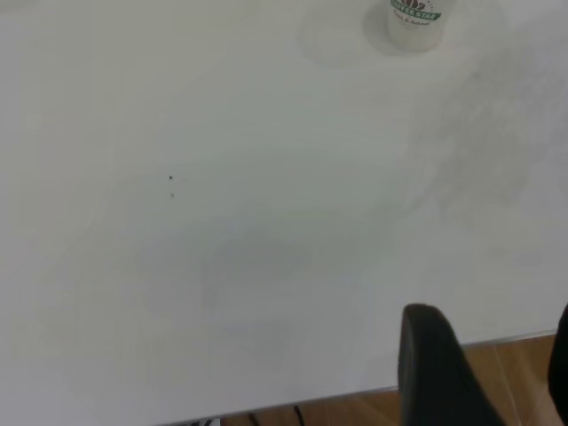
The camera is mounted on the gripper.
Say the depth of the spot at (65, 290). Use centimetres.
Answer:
about 50.2 cm
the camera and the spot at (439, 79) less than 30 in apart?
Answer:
yes
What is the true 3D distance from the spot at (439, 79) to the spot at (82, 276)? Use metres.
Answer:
about 0.422 m
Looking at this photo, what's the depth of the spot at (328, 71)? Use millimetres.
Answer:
about 609 mm
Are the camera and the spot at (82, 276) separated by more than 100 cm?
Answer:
no
